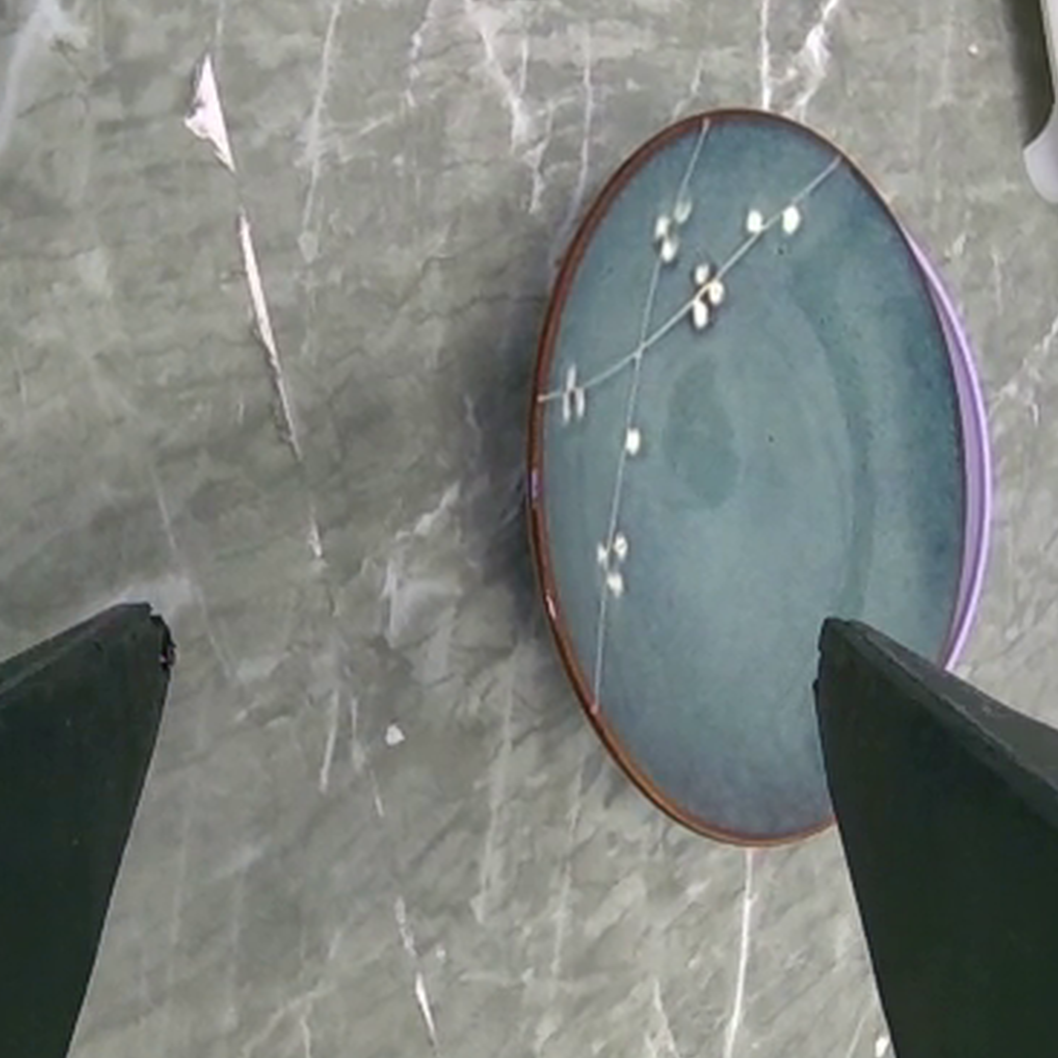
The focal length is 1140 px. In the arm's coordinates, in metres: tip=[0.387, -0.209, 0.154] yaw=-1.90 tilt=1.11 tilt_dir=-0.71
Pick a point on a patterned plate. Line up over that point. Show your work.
Patterned plate: pixel (753, 475)
Spot straight below the gripper: (150, 624)
Offset right in the picture ≈ 0.176 m
Offset up in the picture ≈ 0.047 m
Picture right, in the arm's axes = (cos(yaw), sin(yaw)) = (cos(-1.90), sin(-1.90)) = (-0.323, -0.946)
Picture up, in the arm's axes = (-sin(yaw), cos(yaw)) = (0.946, -0.323)
Move = offset right × picture right + offset up × picture up = 0.176 × (-0.323, -0.946) + 0.047 × (0.946, -0.323) = (-0.012, -0.182) m
Goal = tip + move = (0.387, -0.209) + (-0.012, -0.182) = (0.375, -0.391) m
Distance to move = √((-0.012)² + (-0.182)²) = 0.182 m
Lined up already (within 0.02 m)? 0.182 ≥ 0.02, so no
